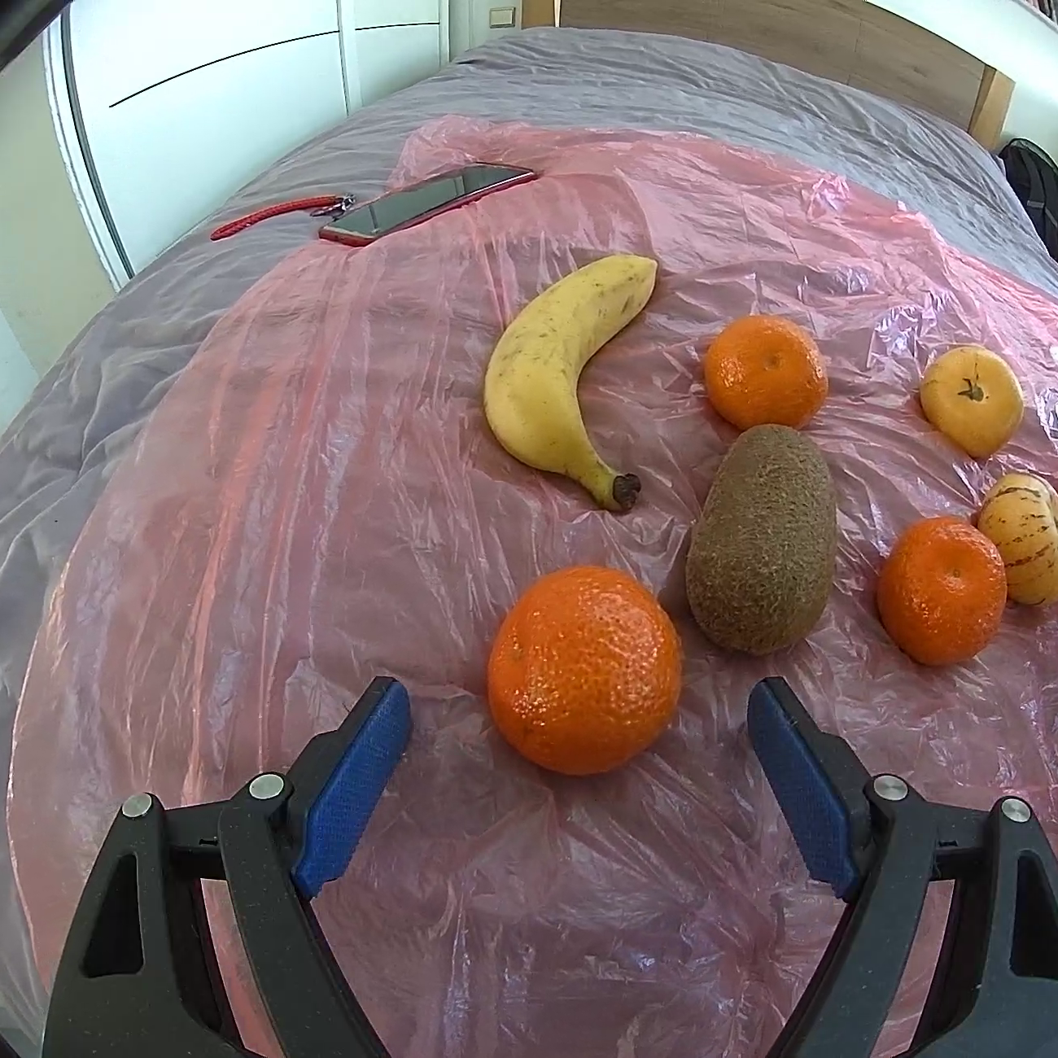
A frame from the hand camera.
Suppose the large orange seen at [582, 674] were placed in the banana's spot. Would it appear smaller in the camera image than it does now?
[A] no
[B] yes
B
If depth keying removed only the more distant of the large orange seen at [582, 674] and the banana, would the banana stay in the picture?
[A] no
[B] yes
A
